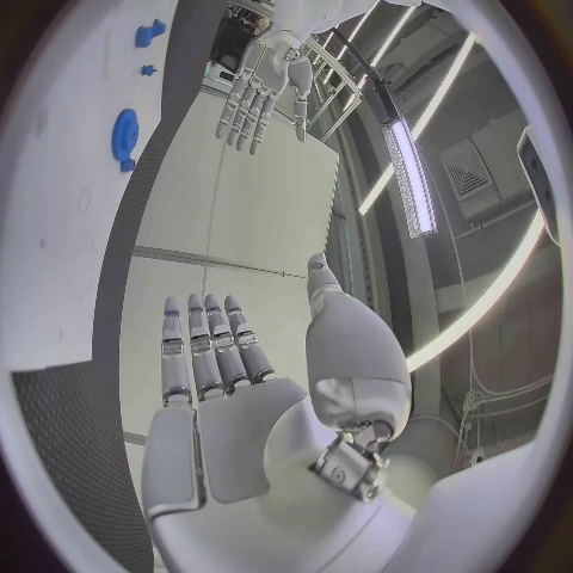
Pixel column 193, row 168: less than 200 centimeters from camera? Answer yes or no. yes
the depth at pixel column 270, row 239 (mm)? Estimated at 1045 millimeters.
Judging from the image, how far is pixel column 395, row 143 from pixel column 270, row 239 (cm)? 82.2 centimeters
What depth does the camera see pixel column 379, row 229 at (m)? Roughly 2.092 meters from the viewpoint.
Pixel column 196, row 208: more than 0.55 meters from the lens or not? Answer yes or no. yes
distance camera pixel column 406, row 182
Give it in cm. Depth: 45.0 centimeters.
